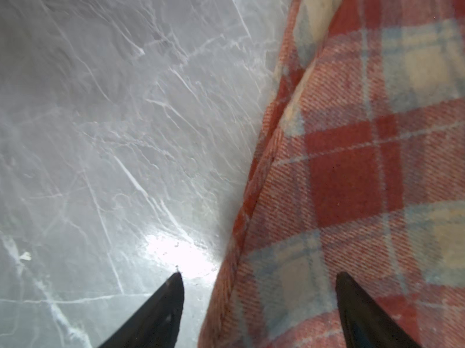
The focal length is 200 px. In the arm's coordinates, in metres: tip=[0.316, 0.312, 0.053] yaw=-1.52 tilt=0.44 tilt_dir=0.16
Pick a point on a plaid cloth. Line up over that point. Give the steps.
Plaid cloth: at (396, 189)
Going straight down, the gripper lands at: (257, 281)
Error right in the image ~ 0.077 m
Error up in the image ~ 0.039 m
Image right, in the arm's axes = (cos(yaw), sin(yaw)) = (cos(-1.52), sin(-1.52)) = (0.051, -0.999)
Image up, in the arm's axes = (-sin(yaw), cos(yaw)) = (0.999, 0.051)
Move = error right * image right + error up * image up = 0.077 * (0.051, -0.999) + 0.039 * (0.999, 0.051) = (0.043, -0.075) m
Target = tip + move = (0.316, 0.312) + (0.043, -0.075) = (0.359, 0.237) m
Distance to move = sqrt(0.043**2 + (-0.075)**2) = 0.086 m
Lined up before moving (within 0.02 m)? 0.086 >= 0.02, so no
